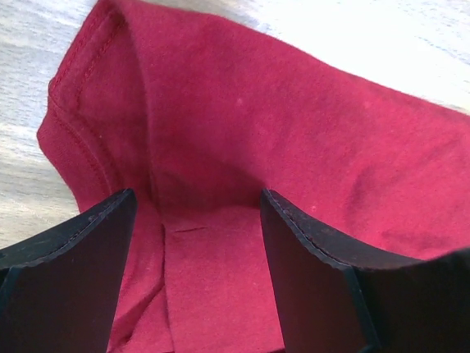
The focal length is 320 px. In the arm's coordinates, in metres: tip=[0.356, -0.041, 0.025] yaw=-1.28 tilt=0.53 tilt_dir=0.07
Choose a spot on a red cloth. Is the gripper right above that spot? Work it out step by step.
Red cloth: pixel (189, 108)
Going straight down, the gripper lands at: (197, 195)
Error right in the picture ≈ -0.001 m
Error up in the picture ≈ 0.041 m
Picture right, in the arm's axes = (cos(yaw), sin(yaw)) = (cos(-1.28), sin(-1.28)) = (0.287, -0.958)
Picture up, in the arm's axes = (-sin(yaw), cos(yaw)) = (0.958, 0.287)
Move = error right × picture right + error up × picture up = -0.001 × (0.287, -0.958) + 0.041 × (0.958, 0.287) = (0.039, 0.013) m
New position = tip + move = (0.356, -0.041) + (0.039, 0.013) = (0.395, -0.028) m
Distance to move = √(0.039² + 0.013²) = 0.041 m
Lined up (within 0.02 m)? 0.041 ≥ 0.02, so no
